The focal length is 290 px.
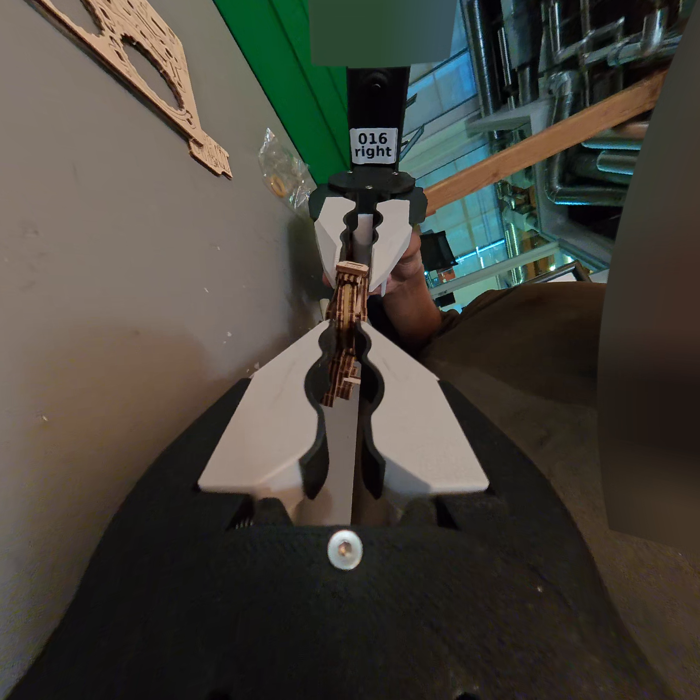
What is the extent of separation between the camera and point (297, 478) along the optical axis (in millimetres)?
68

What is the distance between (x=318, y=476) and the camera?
75 millimetres

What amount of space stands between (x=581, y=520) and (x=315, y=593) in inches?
7.95

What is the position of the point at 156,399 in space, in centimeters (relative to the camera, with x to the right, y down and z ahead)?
(-7.0, 1.8, 10.6)

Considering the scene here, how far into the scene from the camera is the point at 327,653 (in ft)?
0.131

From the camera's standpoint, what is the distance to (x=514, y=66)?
3.758 m

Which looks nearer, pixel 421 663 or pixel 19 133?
pixel 421 663

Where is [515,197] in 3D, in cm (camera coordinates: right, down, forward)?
(269.2, -248.5, 477.2)

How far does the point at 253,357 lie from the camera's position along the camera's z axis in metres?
0.166

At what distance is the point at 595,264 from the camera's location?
9.635 feet

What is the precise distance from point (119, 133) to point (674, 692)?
0.338 m

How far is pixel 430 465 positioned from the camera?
68 millimetres

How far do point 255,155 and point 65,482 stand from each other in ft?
0.904

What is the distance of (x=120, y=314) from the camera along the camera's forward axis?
10.4 centimetres

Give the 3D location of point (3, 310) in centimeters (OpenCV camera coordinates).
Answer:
(-9.0, -1.0, 7.6)

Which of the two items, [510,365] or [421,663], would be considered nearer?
[421,663]

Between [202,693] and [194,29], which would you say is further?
[194,29]

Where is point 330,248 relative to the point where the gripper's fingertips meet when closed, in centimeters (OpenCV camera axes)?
(-1.2, -4.9, 3.2)

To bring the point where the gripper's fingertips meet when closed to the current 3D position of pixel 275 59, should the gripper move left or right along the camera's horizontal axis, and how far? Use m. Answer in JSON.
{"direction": "left", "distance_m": 0.081}

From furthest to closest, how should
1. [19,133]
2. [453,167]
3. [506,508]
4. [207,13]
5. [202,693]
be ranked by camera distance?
1. [453,167]
2. [207,13]
3. [19,133]
4. [506,508]
5. [202,693]

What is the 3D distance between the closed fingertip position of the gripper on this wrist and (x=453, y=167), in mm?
6003

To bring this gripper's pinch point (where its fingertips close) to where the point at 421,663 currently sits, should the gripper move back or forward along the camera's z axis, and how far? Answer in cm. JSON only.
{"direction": "back", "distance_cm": 11.4}

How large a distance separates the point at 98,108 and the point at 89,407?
0.127 metres

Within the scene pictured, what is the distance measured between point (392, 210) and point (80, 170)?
0.173m

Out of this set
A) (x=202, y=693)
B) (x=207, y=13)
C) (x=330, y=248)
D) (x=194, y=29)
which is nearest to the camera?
(x=202, y=693)

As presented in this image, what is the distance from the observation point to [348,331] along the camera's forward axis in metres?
0.150

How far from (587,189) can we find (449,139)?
2.895m
